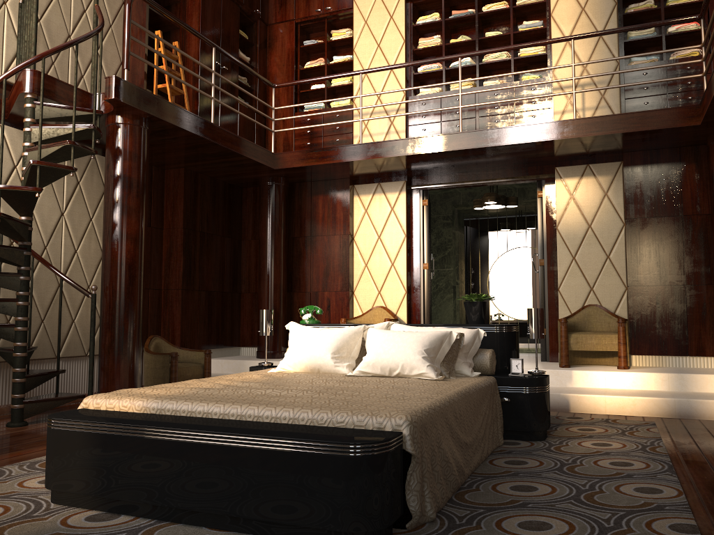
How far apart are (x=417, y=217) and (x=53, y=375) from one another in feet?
12.4

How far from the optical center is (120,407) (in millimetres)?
2500

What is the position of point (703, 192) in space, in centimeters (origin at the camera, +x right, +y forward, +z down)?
(299, 535, -65)

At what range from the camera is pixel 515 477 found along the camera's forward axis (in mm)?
2701

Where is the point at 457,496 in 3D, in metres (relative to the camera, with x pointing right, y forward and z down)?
(0.39, 2.42, 0.90)

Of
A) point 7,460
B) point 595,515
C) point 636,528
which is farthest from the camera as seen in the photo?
point 7,460

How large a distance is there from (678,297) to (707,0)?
2381mm

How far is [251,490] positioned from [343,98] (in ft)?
15.5

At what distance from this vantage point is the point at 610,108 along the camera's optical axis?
579cm

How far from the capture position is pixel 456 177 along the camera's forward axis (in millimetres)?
6425

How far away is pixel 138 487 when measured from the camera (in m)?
2.14

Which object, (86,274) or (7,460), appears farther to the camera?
(86,274)

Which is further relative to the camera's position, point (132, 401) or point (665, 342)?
point (665, 342)

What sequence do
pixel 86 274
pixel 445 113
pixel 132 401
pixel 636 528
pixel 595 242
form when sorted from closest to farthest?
pixel 636 528 → pixel 132 401 → pixel 86 274 → pixel 595 242 → pixel 445 113

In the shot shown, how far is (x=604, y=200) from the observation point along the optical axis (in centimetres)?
574

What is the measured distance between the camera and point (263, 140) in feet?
23.8

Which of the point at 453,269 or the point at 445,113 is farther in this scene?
the point at 453,269

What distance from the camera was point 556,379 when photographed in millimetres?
5079

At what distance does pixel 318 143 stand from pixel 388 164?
4.16 ft

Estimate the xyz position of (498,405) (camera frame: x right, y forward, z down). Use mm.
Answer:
(796, 3470, 773)

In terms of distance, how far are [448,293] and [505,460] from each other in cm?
488

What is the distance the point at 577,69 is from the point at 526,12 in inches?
39.1

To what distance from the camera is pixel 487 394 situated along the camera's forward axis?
126 inches
